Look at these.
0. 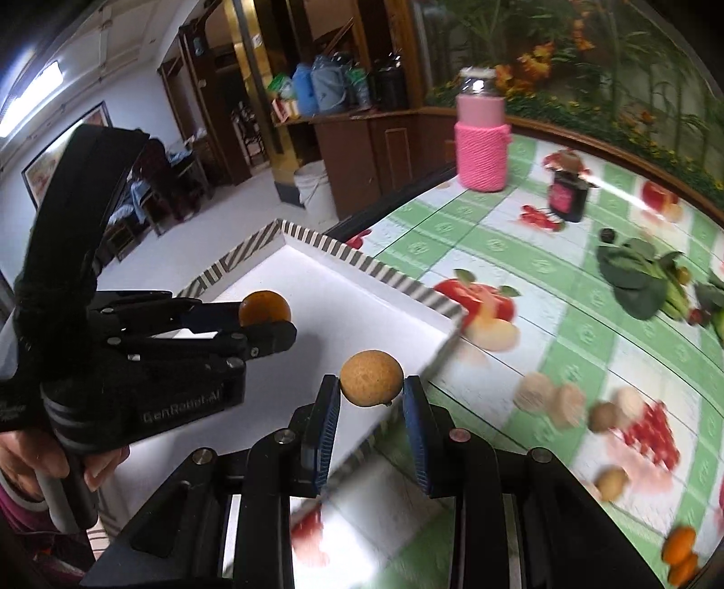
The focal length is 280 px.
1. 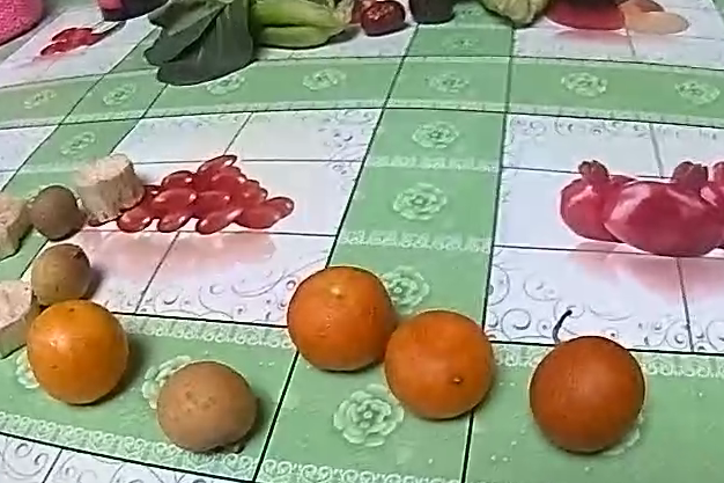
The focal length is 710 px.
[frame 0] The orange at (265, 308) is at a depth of 16.3 cm.
